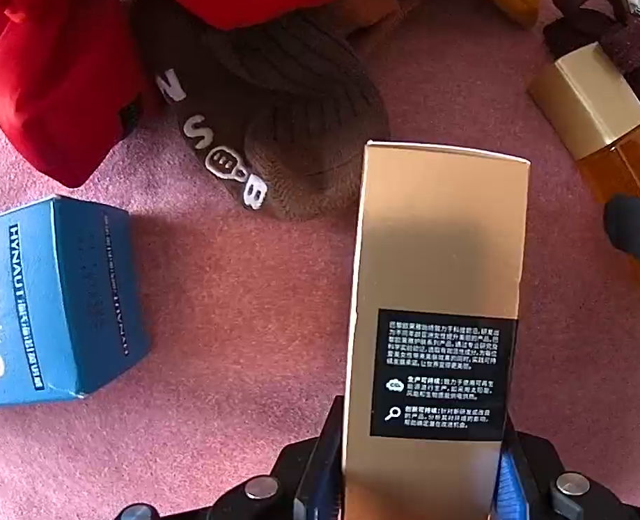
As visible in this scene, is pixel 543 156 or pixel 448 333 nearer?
pixel 448 333

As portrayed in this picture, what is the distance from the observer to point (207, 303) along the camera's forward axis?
10.1 cm

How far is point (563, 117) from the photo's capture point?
104mm

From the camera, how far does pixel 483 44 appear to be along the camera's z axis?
0.357 ft

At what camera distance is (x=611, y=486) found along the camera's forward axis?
0.10 meters

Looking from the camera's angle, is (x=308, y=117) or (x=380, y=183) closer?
(x=380, y=183)

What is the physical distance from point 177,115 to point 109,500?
0.10 metres

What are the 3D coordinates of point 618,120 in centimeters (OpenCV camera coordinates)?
(8.2, -4.3, 9.6)

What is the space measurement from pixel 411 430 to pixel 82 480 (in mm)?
95

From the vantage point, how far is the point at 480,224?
3.17 inches

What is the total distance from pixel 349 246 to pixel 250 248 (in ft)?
0.08

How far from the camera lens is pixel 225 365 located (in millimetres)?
100

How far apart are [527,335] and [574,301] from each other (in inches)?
0.72

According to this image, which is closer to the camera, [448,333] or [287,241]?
[448,333]

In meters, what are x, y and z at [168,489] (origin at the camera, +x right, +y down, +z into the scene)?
(-0.044, 0.059, 0.098)

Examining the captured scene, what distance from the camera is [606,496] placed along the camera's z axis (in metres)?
0.06

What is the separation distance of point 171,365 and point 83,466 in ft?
0.14

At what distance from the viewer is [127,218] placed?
10.1 centimetres

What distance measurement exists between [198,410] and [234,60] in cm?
8.7

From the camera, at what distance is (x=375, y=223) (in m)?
0.08

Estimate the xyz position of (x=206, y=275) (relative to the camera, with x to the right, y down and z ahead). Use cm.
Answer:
(-2.7, 0.3, 10.1)
